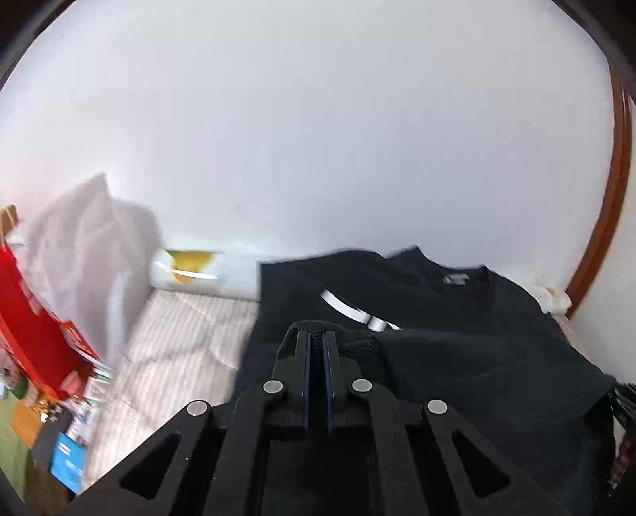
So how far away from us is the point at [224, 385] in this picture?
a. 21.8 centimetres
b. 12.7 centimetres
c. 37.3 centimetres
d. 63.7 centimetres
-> a
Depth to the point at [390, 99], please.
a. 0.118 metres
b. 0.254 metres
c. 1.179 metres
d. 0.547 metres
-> b
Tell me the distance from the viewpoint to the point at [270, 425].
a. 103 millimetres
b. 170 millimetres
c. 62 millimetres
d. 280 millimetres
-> c
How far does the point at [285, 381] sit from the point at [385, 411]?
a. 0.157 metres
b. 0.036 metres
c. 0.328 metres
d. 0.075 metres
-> b
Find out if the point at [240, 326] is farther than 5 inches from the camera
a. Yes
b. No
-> a
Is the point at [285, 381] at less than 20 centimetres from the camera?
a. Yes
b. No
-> a
